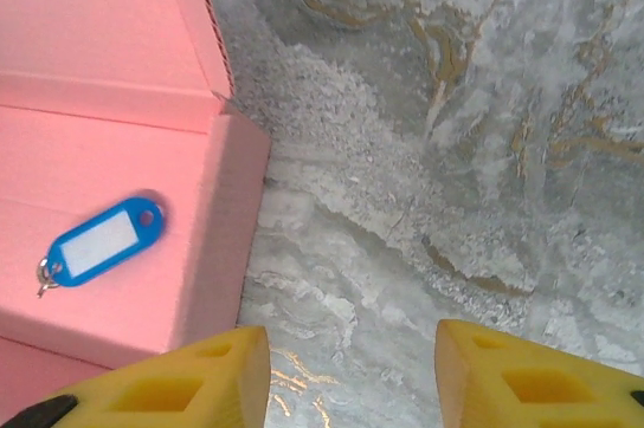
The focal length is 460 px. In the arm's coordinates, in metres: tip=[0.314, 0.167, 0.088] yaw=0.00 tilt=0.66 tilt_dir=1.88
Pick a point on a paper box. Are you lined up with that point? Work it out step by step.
Paper box: pixel (100, 82)
Spot straight below the gripper: (399, 305)
Error right in the picture: about -0.095 m
Error up in the picture: about 0.078 m
Picture right, in the arm's axes = (cos(yaw), sin(yaw)) = (cos(0.00), sin(0.00)) = (1.000, 0.000)
Picture up, in the arm's axes = (-sin(yaw), cos(yaw)) = (0.000, 1.000)
Move = error right * picture right + error up * picture up = -0.095 * (1.000, 0.000) + 0.078 * (0.000, 1.000) = (-0.095, 0.078) m
Target = tip + move = (0.314, 0.167) + (-0.095, 0.078) = (0.219, 0.245) m
Length of the move = sqrt((-0.095)^2 + 0.078^2) = 0.123 m
Lined up (within 0.02 m)? 0.123 >= 0.02, so no
